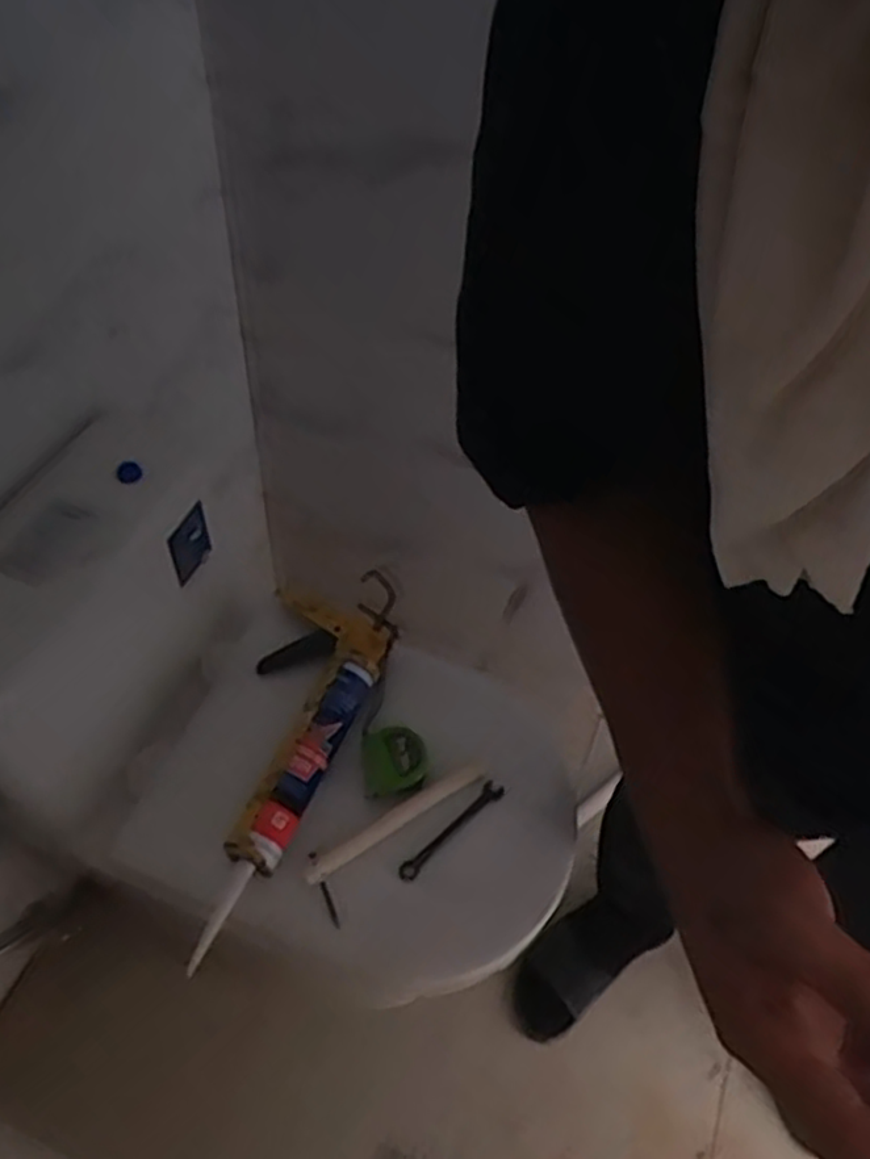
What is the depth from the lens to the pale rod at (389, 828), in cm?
84.5
